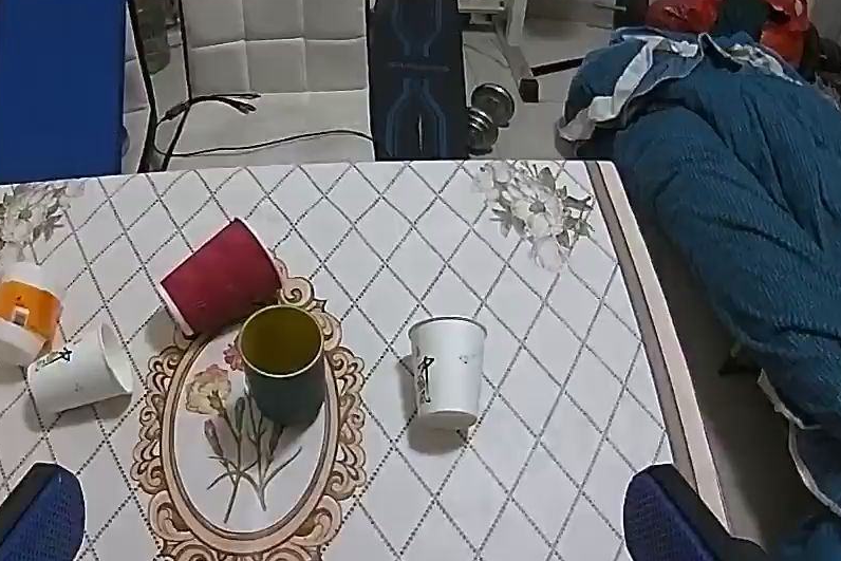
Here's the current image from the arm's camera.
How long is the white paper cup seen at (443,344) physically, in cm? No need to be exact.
About 10 centimeters.
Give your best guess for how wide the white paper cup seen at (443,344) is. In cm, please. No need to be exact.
About 6 centimeters.
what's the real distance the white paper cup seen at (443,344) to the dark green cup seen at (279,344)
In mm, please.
About 149 millimeters.
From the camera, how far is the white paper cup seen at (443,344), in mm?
About 591 millimeters.
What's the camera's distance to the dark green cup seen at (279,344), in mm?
About 570 millimeters.
